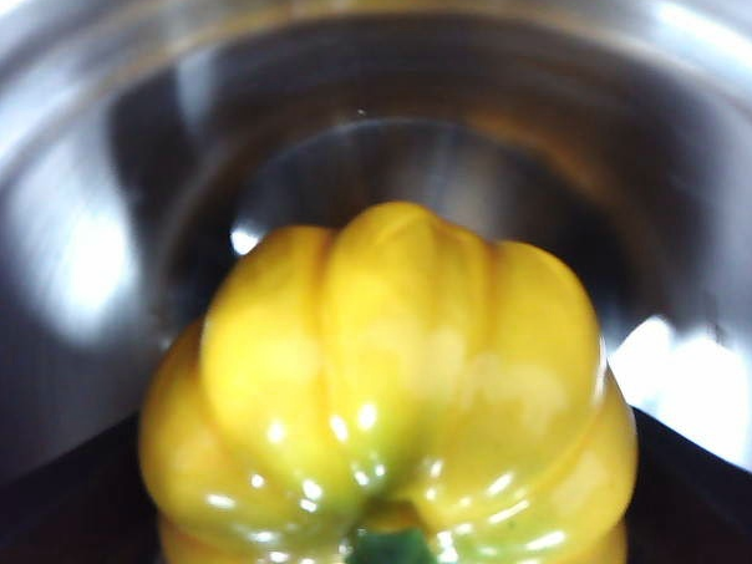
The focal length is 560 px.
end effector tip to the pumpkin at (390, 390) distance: 56 mm
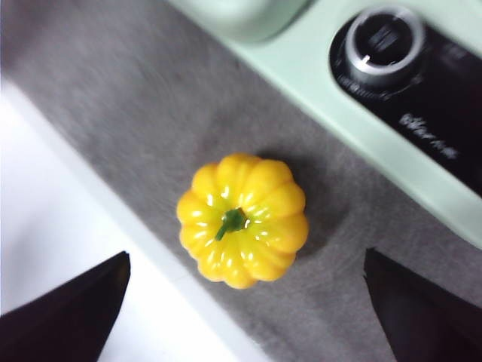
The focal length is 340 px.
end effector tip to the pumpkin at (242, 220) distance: 71 mm
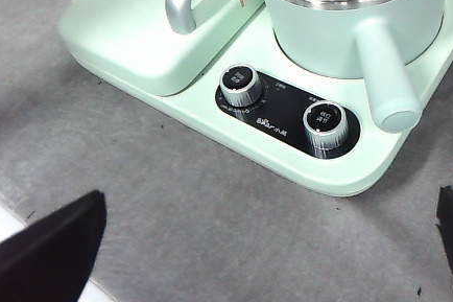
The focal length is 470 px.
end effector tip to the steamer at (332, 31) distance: 245 mm
